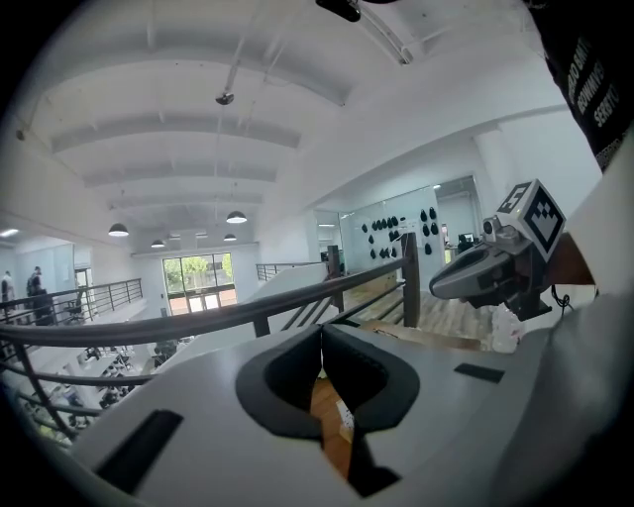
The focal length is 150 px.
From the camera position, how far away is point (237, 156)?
304.1 cm

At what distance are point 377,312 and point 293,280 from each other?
1.650m

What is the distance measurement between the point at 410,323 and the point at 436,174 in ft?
8.557

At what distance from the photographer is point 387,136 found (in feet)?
4.785

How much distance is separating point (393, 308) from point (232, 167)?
4630 millimetres

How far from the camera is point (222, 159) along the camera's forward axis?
2968 millimetres

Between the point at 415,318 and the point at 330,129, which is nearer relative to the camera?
the point at 415,318

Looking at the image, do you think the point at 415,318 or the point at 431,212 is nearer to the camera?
the point at 415,318

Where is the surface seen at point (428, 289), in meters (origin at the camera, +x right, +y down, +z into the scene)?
(2.559, 0.875, 3.009)

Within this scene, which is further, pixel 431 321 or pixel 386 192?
pixel 386 192

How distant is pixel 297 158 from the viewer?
313.0 cm

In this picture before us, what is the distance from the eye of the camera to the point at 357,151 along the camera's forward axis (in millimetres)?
1859

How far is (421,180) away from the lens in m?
2.492

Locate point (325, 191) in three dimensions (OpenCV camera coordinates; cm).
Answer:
(11.3, -107.2, 252.9)

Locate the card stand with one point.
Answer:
(344, 415)

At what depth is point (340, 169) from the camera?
2174 mm

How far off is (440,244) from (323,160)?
2940 millimetres

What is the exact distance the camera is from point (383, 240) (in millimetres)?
3825
